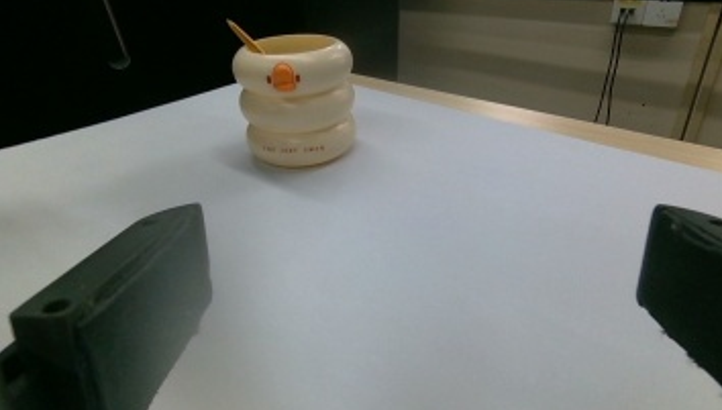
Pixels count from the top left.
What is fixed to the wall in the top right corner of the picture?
A white power outlet
Can you estimate how far pixel (335, 176) is from pixel (337, 27), in centimeters?
That's roughly 98.8 cm.
What is the depth value of the cup at (296, 103), in centimeters?
It's 35.8 cm away.
Distance of the cup at (296, 103) relative to the thin wooden stick at (245, 37), in centimeters?
Approximately 8.2 cm.
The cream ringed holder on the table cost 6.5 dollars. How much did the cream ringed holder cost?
6.5 dollars
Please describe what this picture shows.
A cream ringed holder with a small orange beak and a thin stick poking out of it stands on a white tabletop, with two dark gripper fingers in the foreground and a wall behind.
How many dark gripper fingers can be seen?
Two
When you look at this photo, can you tell me which of the two, pixel (329, 239) or the thin wooden stick at (245, 37), is positioned farther away from the camera that took it?
The thin wooden stick at (245, 37) sits farther back.
